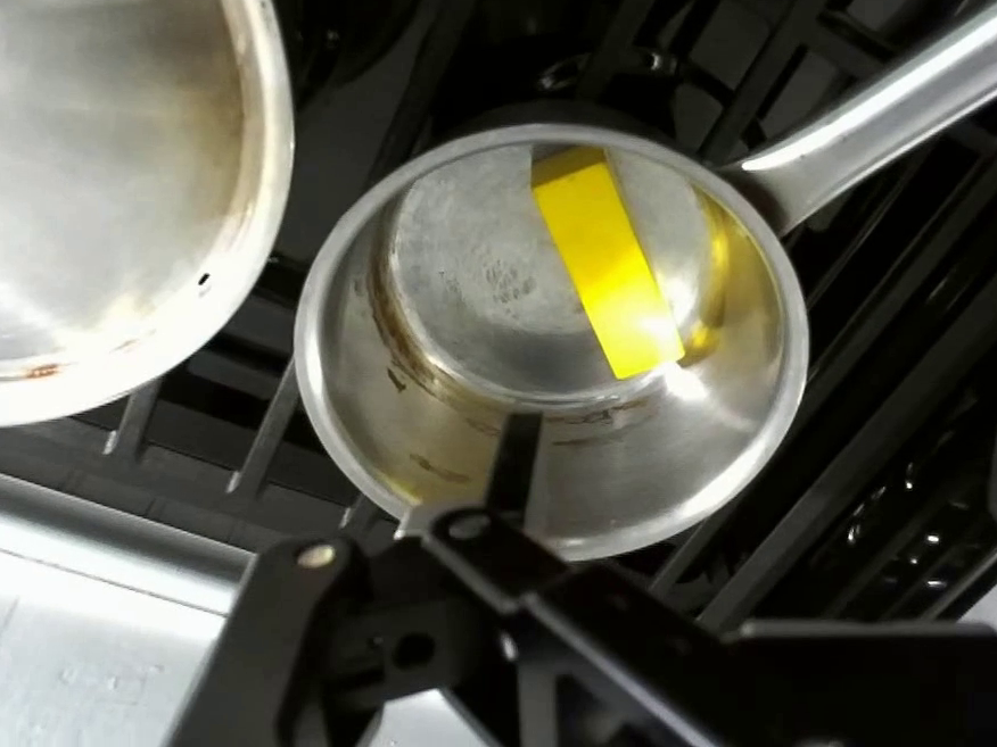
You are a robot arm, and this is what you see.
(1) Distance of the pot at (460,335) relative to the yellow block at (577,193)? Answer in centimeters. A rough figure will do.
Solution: 8
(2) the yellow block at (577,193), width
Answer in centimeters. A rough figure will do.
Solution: 3
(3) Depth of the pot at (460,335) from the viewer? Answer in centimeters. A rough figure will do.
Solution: 33
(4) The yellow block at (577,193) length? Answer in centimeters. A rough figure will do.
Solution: 9
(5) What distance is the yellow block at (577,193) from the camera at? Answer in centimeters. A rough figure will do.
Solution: 28
